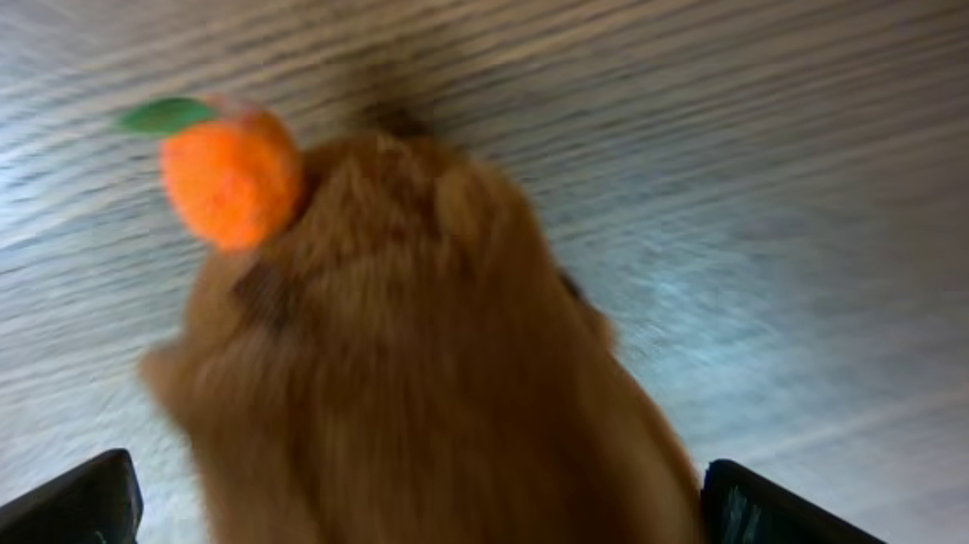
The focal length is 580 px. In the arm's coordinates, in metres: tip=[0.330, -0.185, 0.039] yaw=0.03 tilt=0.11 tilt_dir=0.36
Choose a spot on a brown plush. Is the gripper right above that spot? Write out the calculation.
Brown plush: pixel (436, 447)
Where the gripper would land: (407, 338)
Offset right in the picture ≈ 0.001 m
Offset up in the picture ≈ 0.018 m, ignoring height (the point only appears below the landing spot because of the viewpoint)
Picture right, in the arm's axes = (cos(yaw), sin(yaw)) = (cos(0.03), sin(0.03)) = (1.000, 0.030)
Picture up, in the arm's axes = (-sin(yaw), cos(yaw)) = (-0.030, 1.000)
Move = offset right * picture right + offset up * picture up = 0.001 * (1.000, 0.030) + 0.018 * (-0.030, 1.000) = (0.000, 0.018) m
Goal = tip + move = (0.330, -0.185) + (0.000, 0.018) = (0.330, -0.167) m
Distance to move = sqrt(0.000^2 + 0.018^2) = 0.018 m
Lined up (within 0.02 m)? 0.018 < 0.02, so yes
